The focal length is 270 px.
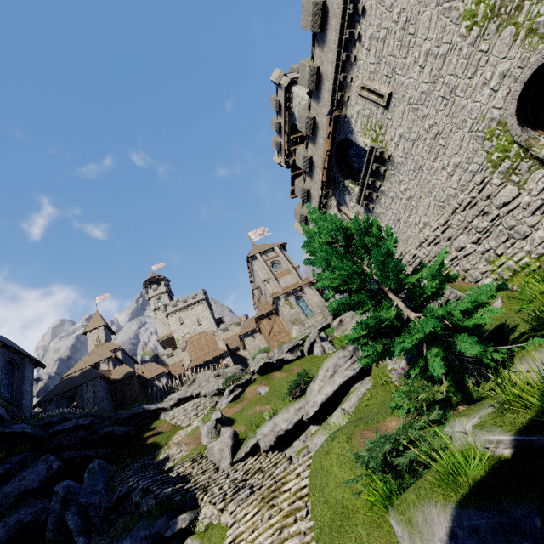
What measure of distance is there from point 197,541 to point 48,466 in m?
15.1

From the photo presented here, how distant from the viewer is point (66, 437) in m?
21.5

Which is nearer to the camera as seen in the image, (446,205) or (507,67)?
(507,67)

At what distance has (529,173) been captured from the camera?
1027 cm

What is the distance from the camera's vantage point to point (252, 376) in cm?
2409

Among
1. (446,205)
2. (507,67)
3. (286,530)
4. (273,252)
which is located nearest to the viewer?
(286,530)

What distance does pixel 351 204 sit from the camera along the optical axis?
2061 centimetres

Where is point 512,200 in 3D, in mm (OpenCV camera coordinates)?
(9594, -2870, 10867)

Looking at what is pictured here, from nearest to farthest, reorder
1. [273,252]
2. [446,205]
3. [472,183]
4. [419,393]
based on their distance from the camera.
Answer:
[419,393], [472,183], [446,205], [273,252]

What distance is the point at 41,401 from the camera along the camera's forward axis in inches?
1208

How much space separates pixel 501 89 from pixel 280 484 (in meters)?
16.4

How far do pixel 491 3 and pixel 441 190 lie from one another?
22.3 ft

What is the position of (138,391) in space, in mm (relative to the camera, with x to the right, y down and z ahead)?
(-17041, 15299, 34844)

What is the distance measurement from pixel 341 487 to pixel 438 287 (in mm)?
5684

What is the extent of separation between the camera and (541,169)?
32.6ft

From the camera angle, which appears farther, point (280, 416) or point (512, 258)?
point (280, 416)

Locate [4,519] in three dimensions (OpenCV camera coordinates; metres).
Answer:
(-15.25, 14.13, 15.52)

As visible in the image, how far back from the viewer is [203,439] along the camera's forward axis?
18.0 metres

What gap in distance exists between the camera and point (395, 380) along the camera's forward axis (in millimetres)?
9320

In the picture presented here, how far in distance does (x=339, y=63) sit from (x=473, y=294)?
1634 centimetres

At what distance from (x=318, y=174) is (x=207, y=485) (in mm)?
21542

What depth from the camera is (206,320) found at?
219 feet
